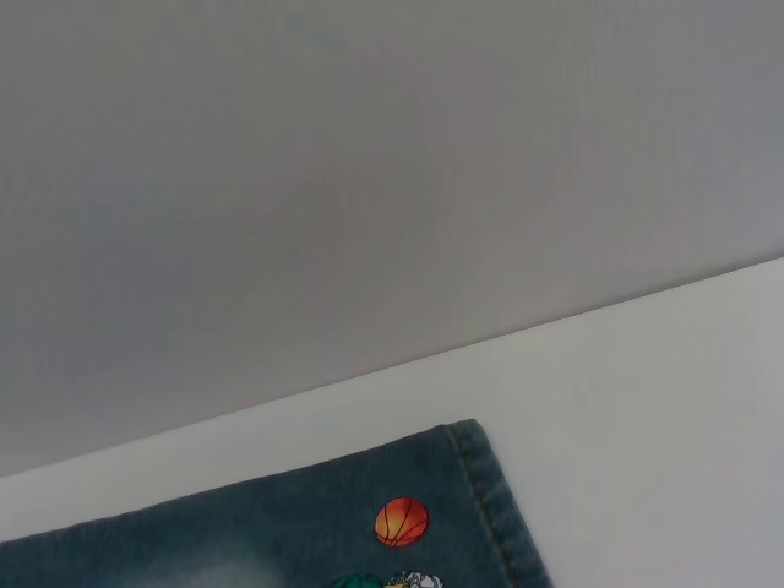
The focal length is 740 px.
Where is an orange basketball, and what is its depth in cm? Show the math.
Position in the image: (401, 521)
Edge pixels: (375, 522), (428, 522)
Size in pixels = 428 - 375 = 53 px
Physical size ≈ 2.8 cm
Distance from the camera = focal length * physical size / size in pixels = 740 * 2.8 / 53 = 39.1 cm
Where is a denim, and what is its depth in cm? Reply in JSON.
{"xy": [292, 529], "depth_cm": 39.6}
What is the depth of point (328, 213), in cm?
39.8
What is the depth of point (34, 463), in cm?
49.3
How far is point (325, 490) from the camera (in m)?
0.411
